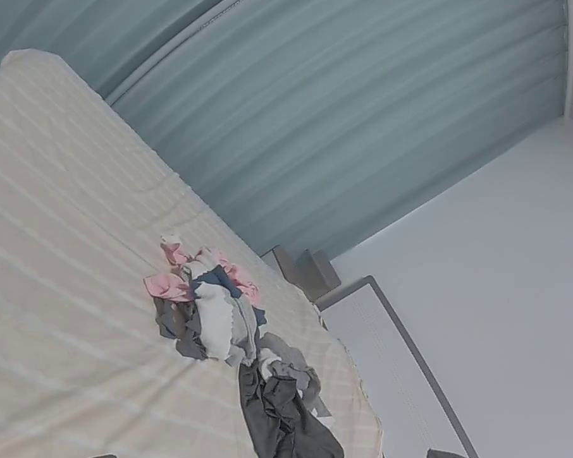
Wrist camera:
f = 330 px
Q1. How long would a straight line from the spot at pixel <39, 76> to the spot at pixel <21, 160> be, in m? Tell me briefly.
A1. The distance from the spot at pixel <39, 76> to the spot at pixel <21, 160> is 0.42 meters.

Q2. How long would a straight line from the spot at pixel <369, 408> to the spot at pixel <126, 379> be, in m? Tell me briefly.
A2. The distance from the spot at pixel <369, 408> to the spot at pixel <126, 379> is 1.27 meters.

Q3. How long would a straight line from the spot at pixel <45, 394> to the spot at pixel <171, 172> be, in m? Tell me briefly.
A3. The distance from the spot at pixel <45, 394> to the spot at pixel <171, 172> is 1.08 meters.

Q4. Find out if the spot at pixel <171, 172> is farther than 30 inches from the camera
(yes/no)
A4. yes

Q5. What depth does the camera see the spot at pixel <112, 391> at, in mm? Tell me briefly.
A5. The spot at pixel <112, 391> is at a depth of 397 millimeters.

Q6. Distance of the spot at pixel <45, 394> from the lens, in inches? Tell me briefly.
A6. The spot at pixel <45, 394> lies at roughly 12 inches from the camera.

